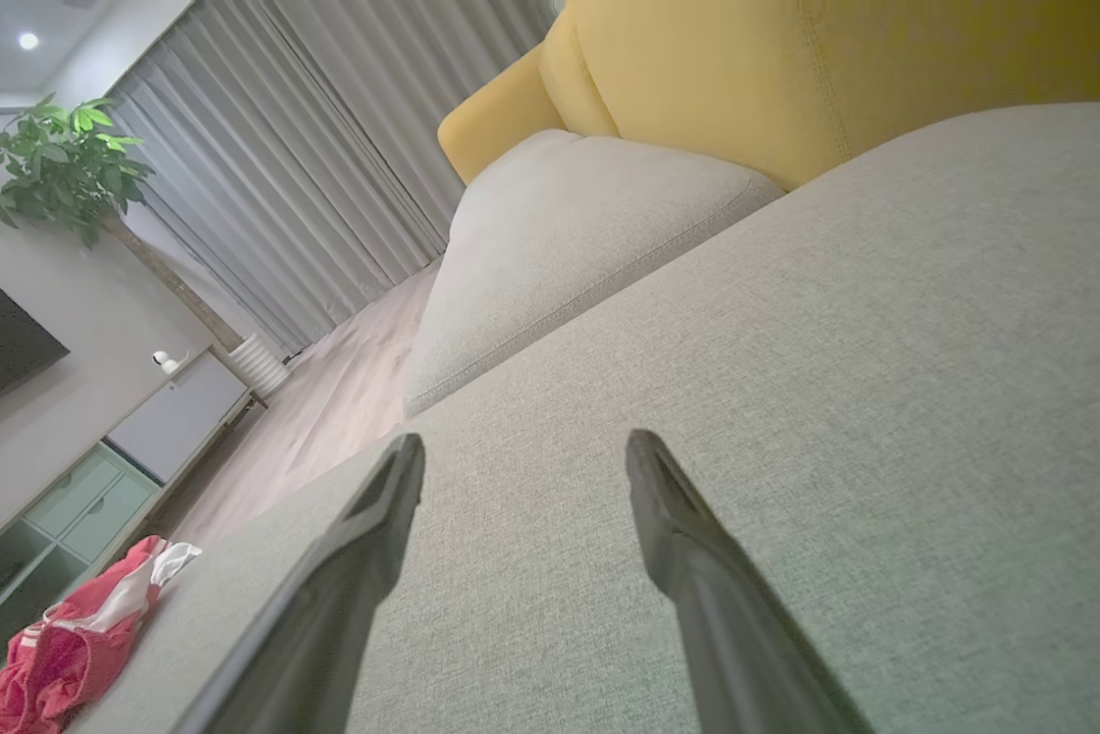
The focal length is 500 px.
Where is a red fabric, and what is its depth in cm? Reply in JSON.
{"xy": [66, 661], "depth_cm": 44.5}
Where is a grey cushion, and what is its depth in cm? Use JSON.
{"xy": [587, 207], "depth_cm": 74.6}
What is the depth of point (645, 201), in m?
0.643
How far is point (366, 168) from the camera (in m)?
3.446
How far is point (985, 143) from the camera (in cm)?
29.9
